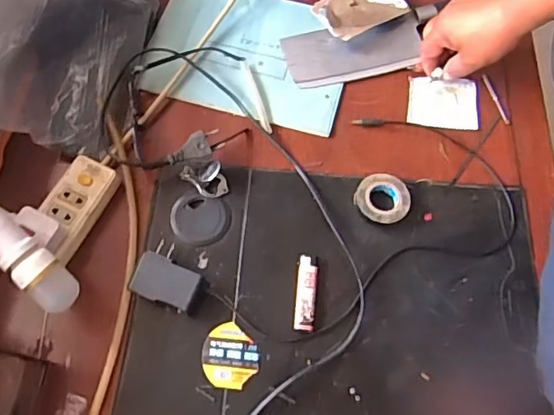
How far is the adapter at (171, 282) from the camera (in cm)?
53.5
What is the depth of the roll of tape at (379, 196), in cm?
57.3
